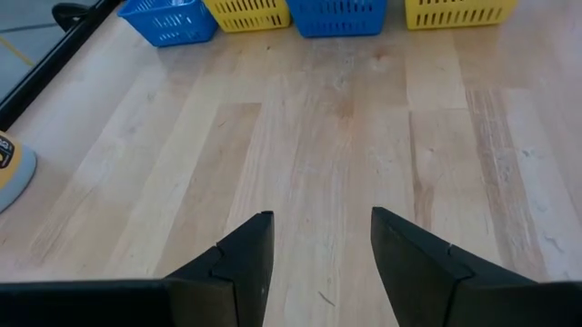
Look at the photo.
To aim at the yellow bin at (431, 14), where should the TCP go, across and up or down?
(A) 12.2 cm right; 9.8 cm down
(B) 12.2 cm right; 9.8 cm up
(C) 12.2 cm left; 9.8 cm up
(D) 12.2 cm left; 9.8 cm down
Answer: (B) 12.2 cm right; 9.8 cm up
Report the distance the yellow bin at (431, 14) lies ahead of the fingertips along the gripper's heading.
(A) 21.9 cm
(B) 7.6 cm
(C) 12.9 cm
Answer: (A) 21.9 cm
